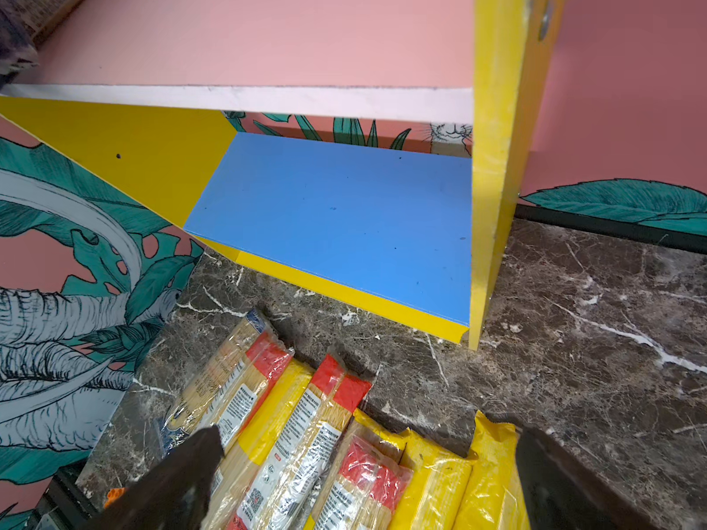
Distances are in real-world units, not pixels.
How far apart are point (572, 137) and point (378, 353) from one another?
1.280 ft

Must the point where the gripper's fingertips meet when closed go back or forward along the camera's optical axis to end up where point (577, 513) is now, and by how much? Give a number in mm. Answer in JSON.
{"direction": "back", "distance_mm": 30}

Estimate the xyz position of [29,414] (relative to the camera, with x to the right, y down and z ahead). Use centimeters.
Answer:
(-57.3, 24.7, 54.6)

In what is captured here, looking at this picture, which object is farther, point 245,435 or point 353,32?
point 245,435

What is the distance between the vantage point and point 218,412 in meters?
0.482

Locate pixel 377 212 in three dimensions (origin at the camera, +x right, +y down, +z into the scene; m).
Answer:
(0.034, -0.066, 0.405)

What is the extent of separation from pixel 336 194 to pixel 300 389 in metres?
0.288

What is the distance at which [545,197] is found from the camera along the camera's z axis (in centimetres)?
48.0

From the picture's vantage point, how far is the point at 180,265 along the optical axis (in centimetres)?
72.1

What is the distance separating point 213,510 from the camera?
17.24 inches

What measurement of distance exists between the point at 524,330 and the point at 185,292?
0.669 m

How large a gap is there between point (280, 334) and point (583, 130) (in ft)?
1.769

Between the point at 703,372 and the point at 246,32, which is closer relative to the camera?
the point at 246,32

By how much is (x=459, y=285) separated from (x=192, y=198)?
0.467 meters

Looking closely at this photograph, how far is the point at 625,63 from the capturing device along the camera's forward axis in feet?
0.946

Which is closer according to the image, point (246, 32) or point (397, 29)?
point (397, 29)

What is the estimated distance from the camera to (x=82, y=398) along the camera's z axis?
24.08 inches

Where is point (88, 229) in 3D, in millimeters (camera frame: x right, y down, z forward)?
(-474, -60, 557)

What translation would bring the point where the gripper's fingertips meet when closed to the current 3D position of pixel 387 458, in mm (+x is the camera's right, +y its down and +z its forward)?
(42, 187, 294)

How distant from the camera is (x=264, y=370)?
1.576 ft

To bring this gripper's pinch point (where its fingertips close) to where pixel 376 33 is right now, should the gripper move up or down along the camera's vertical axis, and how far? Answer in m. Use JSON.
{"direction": "up", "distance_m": 0.131}

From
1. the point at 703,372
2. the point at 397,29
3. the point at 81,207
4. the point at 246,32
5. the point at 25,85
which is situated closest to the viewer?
the point at 397,29

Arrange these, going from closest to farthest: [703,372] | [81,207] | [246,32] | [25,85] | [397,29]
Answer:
[397,29] < [246,32] < [25,85] < [703,372] < [81,207]

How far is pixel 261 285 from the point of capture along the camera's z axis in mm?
611

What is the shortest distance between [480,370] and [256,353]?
0.354 meters

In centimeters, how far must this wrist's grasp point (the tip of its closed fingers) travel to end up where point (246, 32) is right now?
16.9

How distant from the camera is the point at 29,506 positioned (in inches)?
22.90
